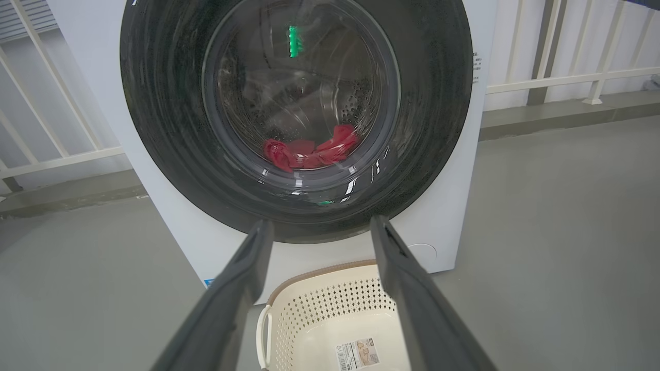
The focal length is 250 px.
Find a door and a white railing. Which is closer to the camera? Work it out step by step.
Door: pixel (155, 103), depth ≈ 30.3 cm
White railing: pixel (557, 77), depth ≈ 102.2 cm
Comparison: 30.3 < 102.2
Closer to the camera: door
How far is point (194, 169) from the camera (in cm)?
35.4
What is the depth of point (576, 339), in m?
0.430
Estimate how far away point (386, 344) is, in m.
0.479
